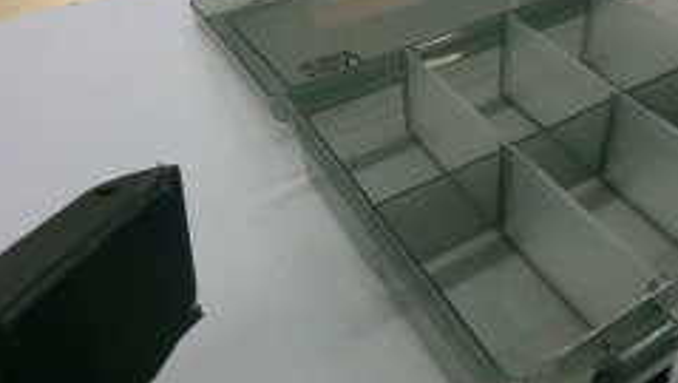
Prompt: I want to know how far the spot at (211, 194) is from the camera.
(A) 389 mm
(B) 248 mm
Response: B

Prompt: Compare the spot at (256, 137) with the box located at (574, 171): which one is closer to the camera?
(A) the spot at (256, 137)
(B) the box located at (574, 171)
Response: B

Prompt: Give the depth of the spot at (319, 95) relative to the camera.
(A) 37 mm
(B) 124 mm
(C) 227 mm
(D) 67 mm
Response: C

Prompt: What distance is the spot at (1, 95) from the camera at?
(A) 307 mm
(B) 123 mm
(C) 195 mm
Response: A

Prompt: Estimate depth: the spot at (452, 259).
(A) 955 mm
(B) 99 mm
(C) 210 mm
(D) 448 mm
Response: C

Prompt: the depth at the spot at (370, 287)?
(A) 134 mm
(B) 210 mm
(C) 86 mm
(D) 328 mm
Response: B

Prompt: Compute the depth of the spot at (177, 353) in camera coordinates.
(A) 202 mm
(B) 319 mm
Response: A

